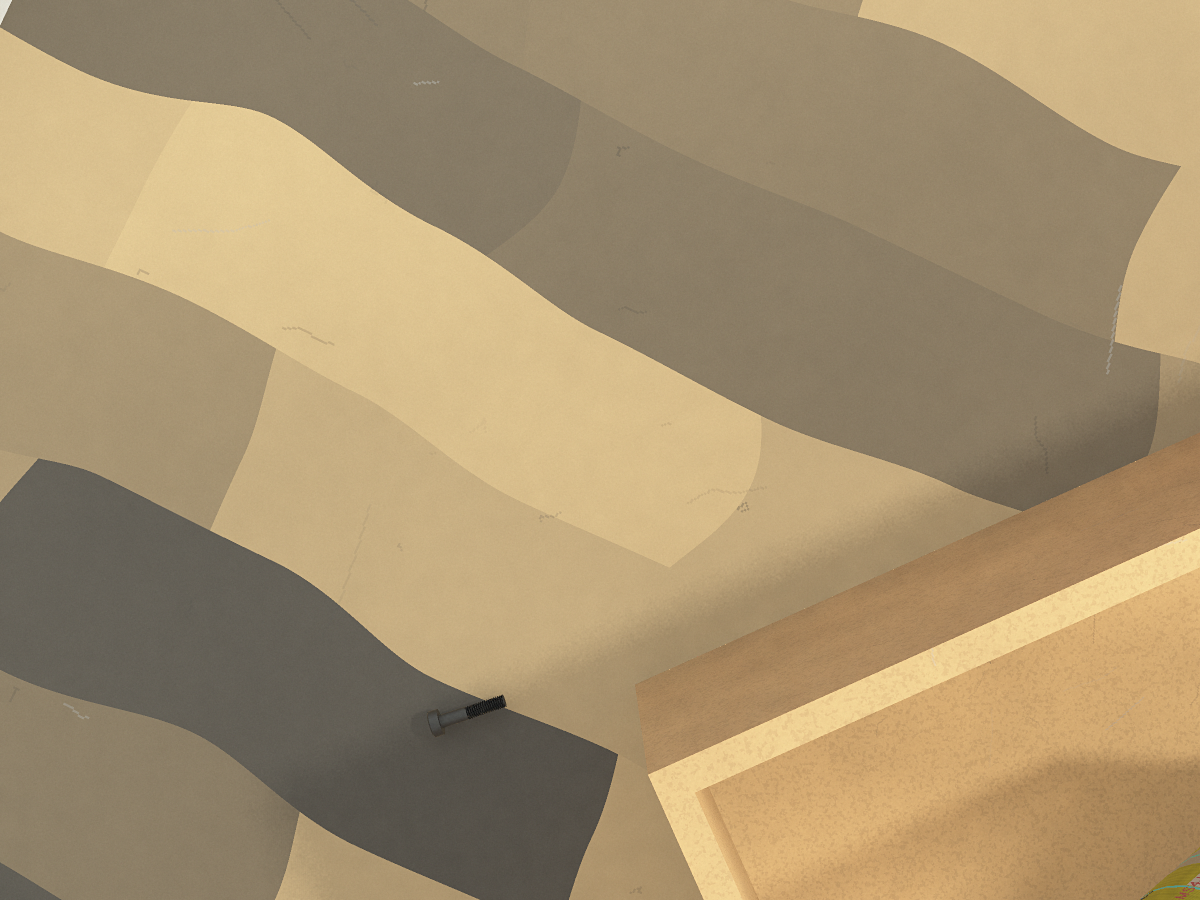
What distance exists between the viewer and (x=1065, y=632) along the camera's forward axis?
1.435 feet

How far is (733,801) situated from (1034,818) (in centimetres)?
8.6

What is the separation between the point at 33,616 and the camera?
44.1cm

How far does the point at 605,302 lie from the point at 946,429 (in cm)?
10.5

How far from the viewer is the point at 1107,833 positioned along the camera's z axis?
438mm

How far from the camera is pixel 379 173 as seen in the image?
1.444 feet

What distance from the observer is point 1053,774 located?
1.435ft

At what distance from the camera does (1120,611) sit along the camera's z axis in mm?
437

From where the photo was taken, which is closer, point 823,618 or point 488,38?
point 823,618

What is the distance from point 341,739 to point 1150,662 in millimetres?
233

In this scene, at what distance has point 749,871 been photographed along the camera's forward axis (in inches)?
17.23

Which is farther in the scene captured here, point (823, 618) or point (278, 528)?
point (278, 528)

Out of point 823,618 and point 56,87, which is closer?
point 823,618

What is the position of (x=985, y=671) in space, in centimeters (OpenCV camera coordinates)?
(11.0, 6.3, 43.7)

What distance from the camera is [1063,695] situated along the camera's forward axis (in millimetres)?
437

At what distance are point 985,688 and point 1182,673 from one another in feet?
0.185

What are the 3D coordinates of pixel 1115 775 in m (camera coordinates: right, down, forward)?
(0.147, 0.093, 0.437)

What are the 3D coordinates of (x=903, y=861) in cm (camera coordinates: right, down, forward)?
(8.7, 11.8, 43.8)

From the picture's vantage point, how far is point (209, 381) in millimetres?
440

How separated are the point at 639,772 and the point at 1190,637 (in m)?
0.162

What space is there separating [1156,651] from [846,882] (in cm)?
11.0
